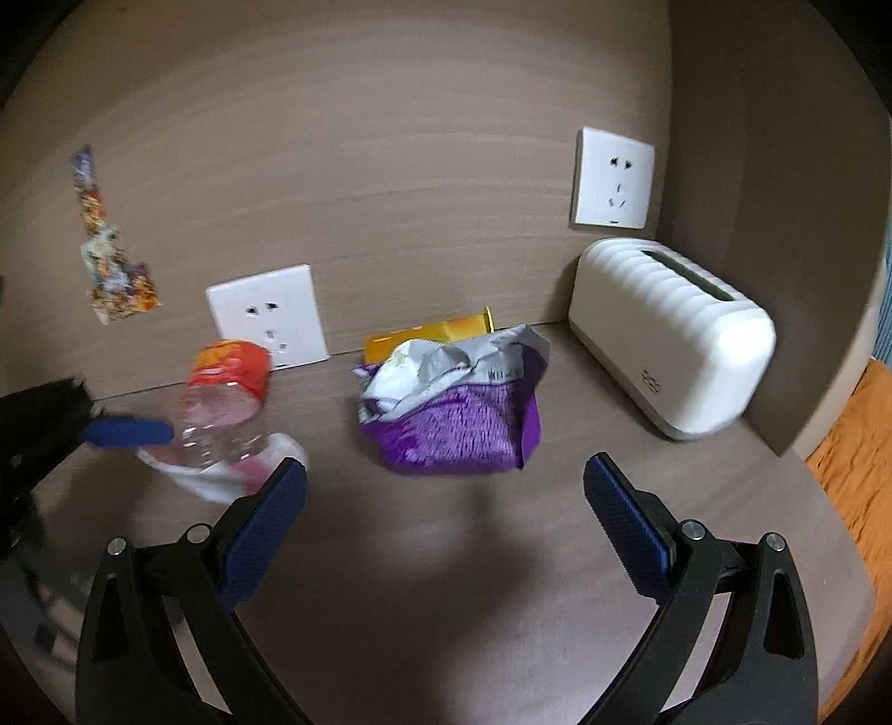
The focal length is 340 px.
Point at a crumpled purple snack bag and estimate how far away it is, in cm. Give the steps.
Position in the image: (457, 407)
Endpoints: (358, 419), (535, 395)
Span in the image = √((535 - 358)² + (419 - 395)²) = 179 px
Real span ≈ 8.3 cm
Depth = focal length × real span / span in the image = 340 × 8.3 / 179 = 15.8 cm
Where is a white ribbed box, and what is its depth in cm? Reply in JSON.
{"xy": [669, 334], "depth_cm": 18.2}
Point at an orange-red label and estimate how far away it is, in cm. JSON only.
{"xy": [243, 366], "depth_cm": 21.3}
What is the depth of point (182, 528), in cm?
14.7
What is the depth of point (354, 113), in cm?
17.2
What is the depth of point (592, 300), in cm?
25.8
